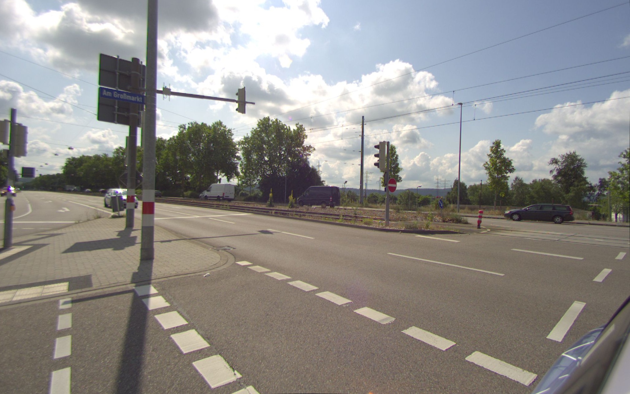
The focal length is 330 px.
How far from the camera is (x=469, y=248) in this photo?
28.0 feet

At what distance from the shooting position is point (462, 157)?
122 feet

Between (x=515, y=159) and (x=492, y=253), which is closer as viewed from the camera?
(x=492, y=253)

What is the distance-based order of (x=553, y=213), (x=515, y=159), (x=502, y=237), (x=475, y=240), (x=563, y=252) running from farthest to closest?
(x=515, y=159)
(x=553, y=213)
(x=502, y=237)
(x=475, y=240)
(x=563, y=252)

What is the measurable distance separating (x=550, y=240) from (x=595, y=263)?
12.6ft

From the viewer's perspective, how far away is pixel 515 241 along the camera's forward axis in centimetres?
1006

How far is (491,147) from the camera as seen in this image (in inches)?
1435

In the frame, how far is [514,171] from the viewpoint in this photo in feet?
113

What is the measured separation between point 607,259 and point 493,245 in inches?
93.1

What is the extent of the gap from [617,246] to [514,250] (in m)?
3.61

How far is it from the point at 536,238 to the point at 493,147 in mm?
28869

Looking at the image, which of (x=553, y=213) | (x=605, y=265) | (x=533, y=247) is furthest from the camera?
(x=553, y=213)

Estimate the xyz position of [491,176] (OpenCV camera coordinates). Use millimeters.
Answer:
(20207, -1795, 36513)

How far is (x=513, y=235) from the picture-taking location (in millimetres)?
11471

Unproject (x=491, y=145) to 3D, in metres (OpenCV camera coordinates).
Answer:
(20.03, -5.10, 36.11)

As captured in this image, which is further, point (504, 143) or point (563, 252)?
point (504, 143)

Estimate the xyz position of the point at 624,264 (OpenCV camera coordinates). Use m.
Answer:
(6.62, 1.45, 6.86)

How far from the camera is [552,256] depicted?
300 inches

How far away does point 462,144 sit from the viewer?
37.3m

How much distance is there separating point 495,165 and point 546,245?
3121 cm

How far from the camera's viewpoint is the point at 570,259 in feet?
23.9

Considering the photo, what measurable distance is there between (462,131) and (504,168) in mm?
6012
